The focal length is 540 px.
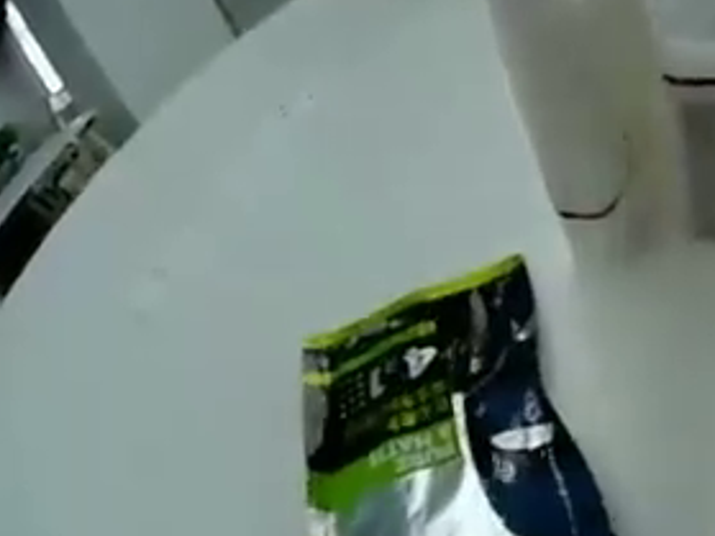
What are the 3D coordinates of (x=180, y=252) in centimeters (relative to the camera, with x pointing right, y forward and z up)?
(-15.1, 44.0, 1.6)

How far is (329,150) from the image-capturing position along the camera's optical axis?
1.381 ft

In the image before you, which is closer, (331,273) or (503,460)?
(503,460)

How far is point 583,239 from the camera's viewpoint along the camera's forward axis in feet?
0.66

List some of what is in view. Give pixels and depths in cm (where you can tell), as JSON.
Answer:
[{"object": "flat glossy foil sachet", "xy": [442, 447], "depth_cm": 19.0}, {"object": "tall white tapered tube", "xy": [539, 37], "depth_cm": 14.6}, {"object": "clear cap", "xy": [706, 88]}]

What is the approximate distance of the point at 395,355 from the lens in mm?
234

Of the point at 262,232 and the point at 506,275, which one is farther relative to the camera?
the point at 262,232

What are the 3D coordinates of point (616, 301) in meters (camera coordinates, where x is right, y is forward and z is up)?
(0.103, 0.200, -0.012)

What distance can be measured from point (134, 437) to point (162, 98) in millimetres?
2533

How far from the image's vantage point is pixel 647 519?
138 mm

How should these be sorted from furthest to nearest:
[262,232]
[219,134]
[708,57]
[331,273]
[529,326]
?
[219,134] → [262,232] → [331,273] → [529,326] → [708,57]

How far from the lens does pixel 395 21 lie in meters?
0.60

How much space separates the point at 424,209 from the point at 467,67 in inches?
6.86

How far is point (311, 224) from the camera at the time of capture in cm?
35.5

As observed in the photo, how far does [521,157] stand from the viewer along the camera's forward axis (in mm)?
295

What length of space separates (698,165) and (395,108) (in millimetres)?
281

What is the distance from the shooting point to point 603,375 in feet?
0.59
